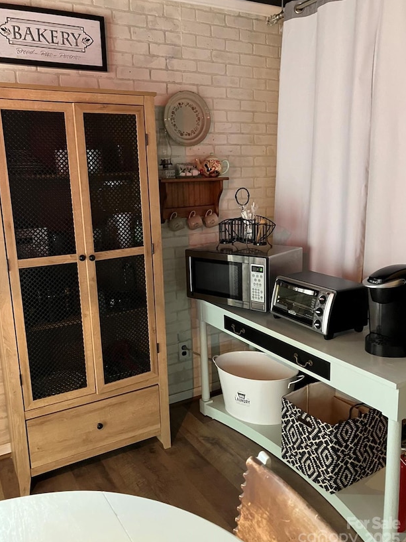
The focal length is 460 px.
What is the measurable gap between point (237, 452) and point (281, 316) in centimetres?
86

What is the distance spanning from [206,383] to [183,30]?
213 cm

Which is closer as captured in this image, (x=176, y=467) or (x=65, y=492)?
(x=65, y=492)

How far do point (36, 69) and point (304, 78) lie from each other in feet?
5.01

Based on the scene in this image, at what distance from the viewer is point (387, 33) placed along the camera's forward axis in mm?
2139

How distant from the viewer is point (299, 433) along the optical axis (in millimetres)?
2155

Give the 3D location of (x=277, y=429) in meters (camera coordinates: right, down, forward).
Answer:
(0.41, 0.88, 2.54)

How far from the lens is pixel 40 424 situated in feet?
7.30

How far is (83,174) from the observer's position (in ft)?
7.03

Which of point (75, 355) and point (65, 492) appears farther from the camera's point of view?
point (75, 355)

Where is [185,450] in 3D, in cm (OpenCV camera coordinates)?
(-10, 100, 257)

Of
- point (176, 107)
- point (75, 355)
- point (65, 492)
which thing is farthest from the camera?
point (176, 107)

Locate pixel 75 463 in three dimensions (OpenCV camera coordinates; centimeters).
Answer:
(-69, 104, 250)

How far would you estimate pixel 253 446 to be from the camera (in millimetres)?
2572

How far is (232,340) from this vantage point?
3259 mm

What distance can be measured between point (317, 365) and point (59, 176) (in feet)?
4.70

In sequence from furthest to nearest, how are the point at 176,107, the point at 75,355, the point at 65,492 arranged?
the point at 176,107 → the point at 75,355 → the point at 65,492

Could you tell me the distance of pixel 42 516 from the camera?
113 centimetres

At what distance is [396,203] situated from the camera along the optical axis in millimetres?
2225

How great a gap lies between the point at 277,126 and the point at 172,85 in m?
0.82

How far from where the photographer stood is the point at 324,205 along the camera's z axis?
2.67 m

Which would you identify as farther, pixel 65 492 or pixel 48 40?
pixel 48 40

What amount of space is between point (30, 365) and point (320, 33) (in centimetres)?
232
